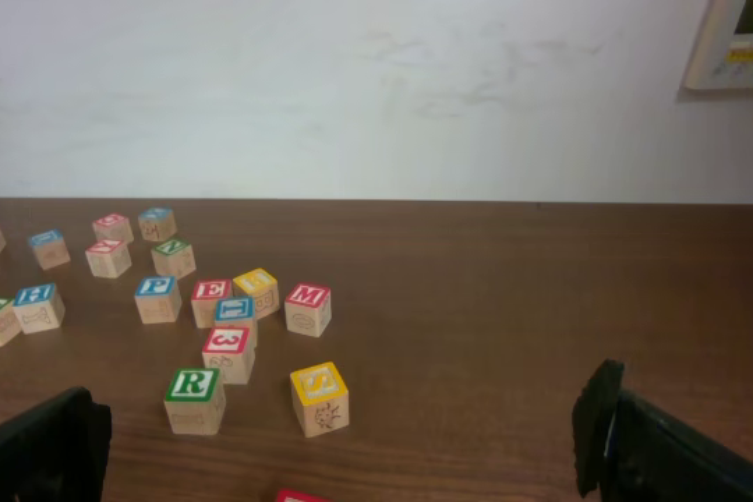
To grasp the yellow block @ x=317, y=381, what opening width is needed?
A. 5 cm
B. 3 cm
B. 3 cm

